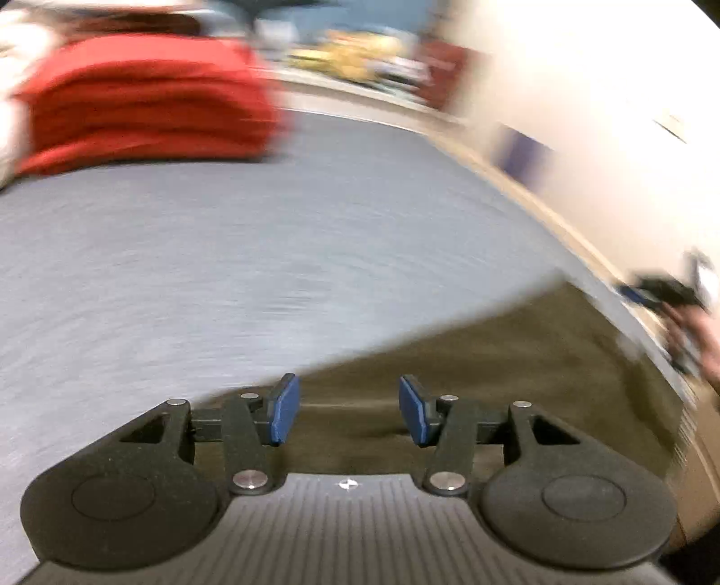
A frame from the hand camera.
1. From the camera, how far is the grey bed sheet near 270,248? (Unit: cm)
Somewhere near 44.2 cm.
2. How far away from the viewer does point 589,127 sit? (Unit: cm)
Its depth is about 102.5 cm.
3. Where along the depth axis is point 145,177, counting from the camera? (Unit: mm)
Approximately 489 mm.
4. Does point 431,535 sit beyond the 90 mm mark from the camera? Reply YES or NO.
NO
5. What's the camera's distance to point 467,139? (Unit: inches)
It's about 57.0 in away.
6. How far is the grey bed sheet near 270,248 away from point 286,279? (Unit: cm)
Looks like 6.6 cm.
